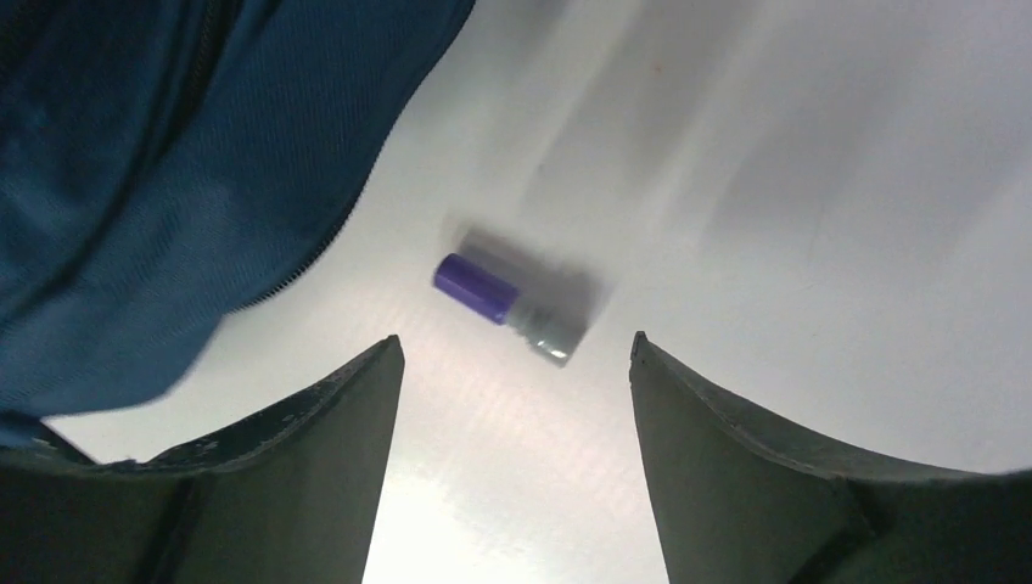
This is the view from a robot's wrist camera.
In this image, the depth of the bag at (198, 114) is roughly 4 inches.
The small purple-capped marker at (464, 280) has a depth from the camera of 8 inches.
